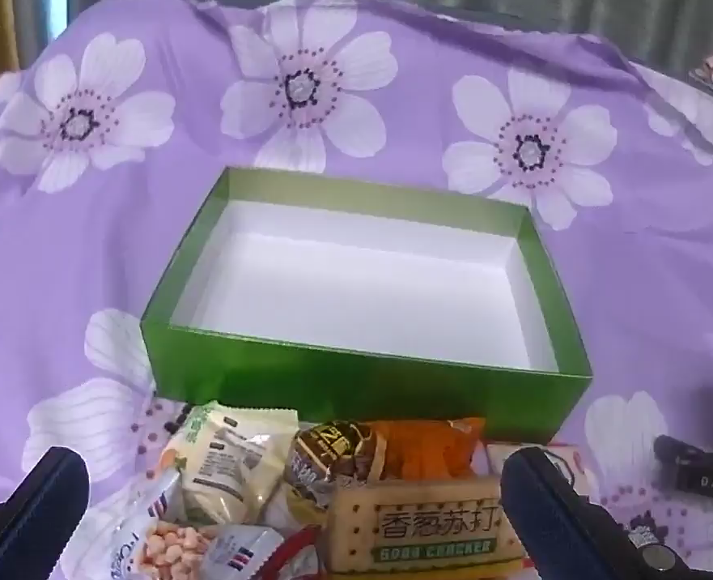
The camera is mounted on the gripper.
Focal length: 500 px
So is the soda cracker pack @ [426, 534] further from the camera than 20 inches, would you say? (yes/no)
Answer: no
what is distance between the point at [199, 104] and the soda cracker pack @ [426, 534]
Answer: 21.6 inches
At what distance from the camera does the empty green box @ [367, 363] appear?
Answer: 10.6 inches
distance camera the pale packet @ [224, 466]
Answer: 9.6 inches
